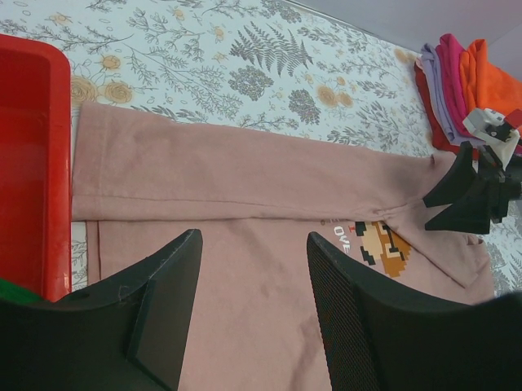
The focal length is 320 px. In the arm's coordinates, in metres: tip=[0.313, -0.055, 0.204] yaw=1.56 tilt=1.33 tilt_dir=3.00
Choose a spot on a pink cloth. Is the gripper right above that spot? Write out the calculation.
Pink cloth: at (155, 177)
Where the gripper would land: (159, 288)
Error right in the image ≈ -0.019 m
Error up in the image ≈ 0.112 m
Image right, in the arm's axes = (cos(yaw), sin(yaw)) = (cos(1.56), sin(1.56)) = (0.011, 1.000)
Image up, in the arm's axes = (-sin(yaw), cos(yaw)) = (-1.000, 0.011)
Move = error right · image right + error up · image up = -0.019 · (0.011, 1.000) + 0.112 · (-1.000, 0.011) = (-0.112, -0.018) m
New position = tip + move = (0.313, -0.055) + (-0.112, -0.018) = (0.201, -0.073) m
Length of the move = √((-0.112)² + (-0.018)²) = 0.113 m
Lined up (within 0.02 m)? 0.113 ≥ 0.02, so no
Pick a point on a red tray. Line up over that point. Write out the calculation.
Red tray: at (35, 71)
Where the gripper would land: (159, 288)
Error right in the image ≈ -0.133 m
Error up in the image ≈ 0.149 m
Image right, in the arm's axes = (cos(yaw), sin(yaw)) = (cos(1.56), sin(1.56)) = (0.011, 1.000)
Image up, in the arm's axes = (-sin(yaw), cos(yaw)) = (-1.000, 0.011)
Move = error right · image right + error up · image up = -0.133 · (0.011, 1.000) + 0.149 · (-1.000, 0.011) = (-0.150, -0.131) m
New position = tip + move = (0.313, -0.055) + (-0.150, -0.131) = (0.163, -0.186) m
Length of the move = √((-0.150)² + (-0.131)²) = 0.199 m
Lined up to begin with (within 0.02 m)? 0.199 ≥ 0.02, so no
